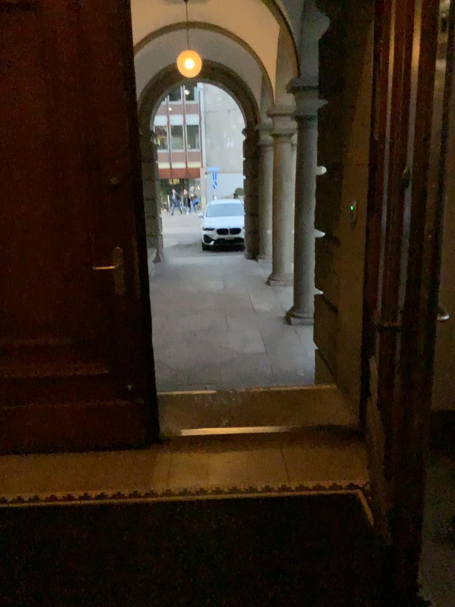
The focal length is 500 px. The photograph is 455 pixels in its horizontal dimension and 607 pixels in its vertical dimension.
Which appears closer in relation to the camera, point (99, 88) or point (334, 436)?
point (99, 88)

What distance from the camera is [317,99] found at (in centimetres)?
401

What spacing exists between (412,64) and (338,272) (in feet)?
6.52

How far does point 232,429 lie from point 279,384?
2.25 feet

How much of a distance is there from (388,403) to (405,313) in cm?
49

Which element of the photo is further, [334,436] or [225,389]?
[225,389]

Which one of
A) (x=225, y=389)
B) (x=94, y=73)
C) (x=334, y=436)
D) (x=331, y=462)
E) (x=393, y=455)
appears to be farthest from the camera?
(x=225, y=389)

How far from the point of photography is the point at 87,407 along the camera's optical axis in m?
2.73

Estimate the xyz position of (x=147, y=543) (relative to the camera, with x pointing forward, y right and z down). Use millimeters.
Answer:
(2053, -326, 1008)

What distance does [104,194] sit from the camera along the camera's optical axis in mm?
2473

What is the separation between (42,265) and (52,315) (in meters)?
0.27

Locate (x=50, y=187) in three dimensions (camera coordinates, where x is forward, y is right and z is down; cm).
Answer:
(248, -87, -54)

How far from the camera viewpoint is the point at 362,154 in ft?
8.66

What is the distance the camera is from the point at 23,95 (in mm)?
2379

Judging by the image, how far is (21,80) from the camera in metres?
2.37

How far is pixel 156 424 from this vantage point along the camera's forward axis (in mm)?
2906

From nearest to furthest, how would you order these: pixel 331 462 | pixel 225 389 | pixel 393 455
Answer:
1. pixel 393 455
2. pixel 331 462
3. pixel 225 389

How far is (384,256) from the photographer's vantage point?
207 cm

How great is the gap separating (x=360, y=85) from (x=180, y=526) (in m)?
2.28

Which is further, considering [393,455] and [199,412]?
[199,412]

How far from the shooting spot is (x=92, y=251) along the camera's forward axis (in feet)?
8.35

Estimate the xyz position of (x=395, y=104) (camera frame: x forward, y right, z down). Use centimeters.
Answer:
(163, 55, -62)

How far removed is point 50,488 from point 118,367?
667 mm
